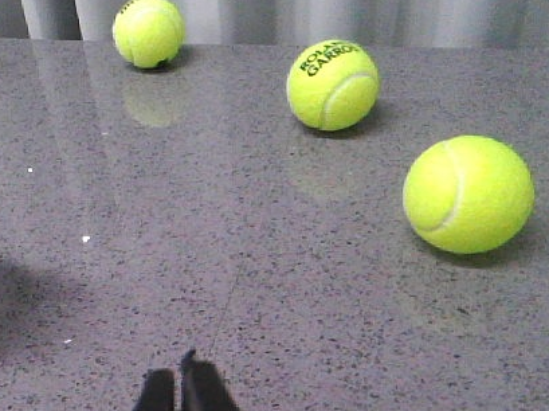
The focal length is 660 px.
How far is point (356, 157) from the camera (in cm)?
47.3
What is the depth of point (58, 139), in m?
0.545
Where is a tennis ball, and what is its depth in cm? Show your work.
Position in the image: (467, 186)
Edge pixels: (468, 136), (468, 253)
Apparent span = 253 - 136 = 117 px
True span: about 6.4 cm
Distance = focal length * true span / apparent span = 660 * 6.4 / 117 = 36.1 cm
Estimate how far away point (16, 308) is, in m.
0.379
